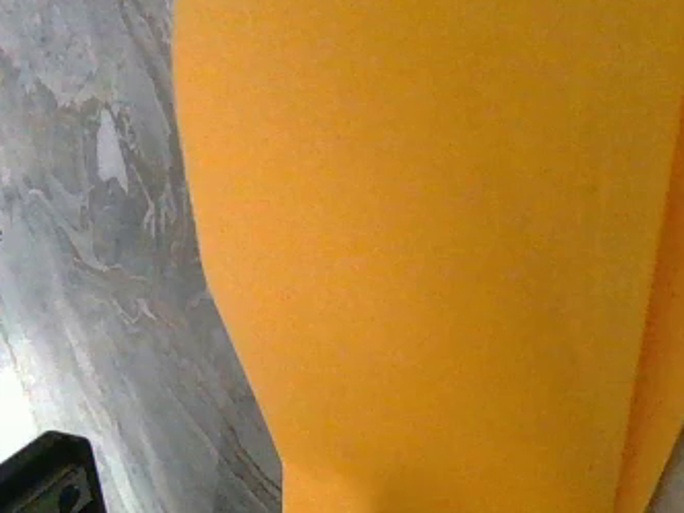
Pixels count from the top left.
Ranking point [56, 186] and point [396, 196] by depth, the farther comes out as point [56, 186].
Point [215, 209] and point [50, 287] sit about seventeen centimetres from each other.
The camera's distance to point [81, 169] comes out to twenty-one centimetres.
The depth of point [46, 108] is twenty-three centimetres.
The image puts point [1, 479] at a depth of sixteen centimetres.
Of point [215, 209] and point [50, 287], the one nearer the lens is point [215, 209].
